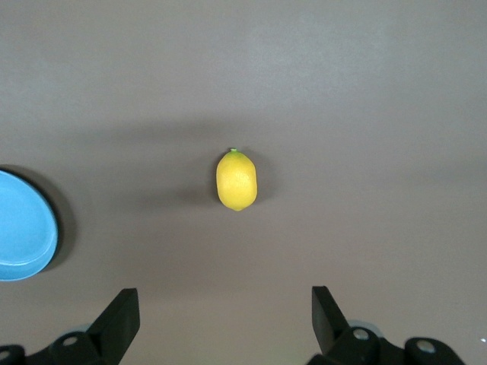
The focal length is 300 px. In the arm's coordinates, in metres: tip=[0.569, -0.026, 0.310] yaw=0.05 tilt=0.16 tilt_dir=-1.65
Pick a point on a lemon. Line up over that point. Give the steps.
Lemon: at (236, 169)
Where the gripper would land: (239, 175)
Gap right in the picture: about -0.005 m
Gap up in the picture: about 0.008 m
Picture right, in the arm's axes = (cos(yaw), sin(yaw)) = (cos(0.05), sin(0.05)) = (0.999, 0.050)
Picture up, in the arm's axes = (-sin(yaw), cos(yaw)) = (-0.050, 0.999)
Move = gap right * picture right + gap up * picture up = -0.005 * (0.999, 0.050) + 0.008 * (-0.050, 0.999) = (-0.005, 0.008) m
New position = tip + move = (0.569, -0.026) + (-0.005, 0.008) = (0.564, -0.018) m
Length of the move = sqrt((-0.005)^2 + 0.008^2) = 0.009 m
Lined up before the move (within 0.02 m)? 0.009 < 0.02, so yes
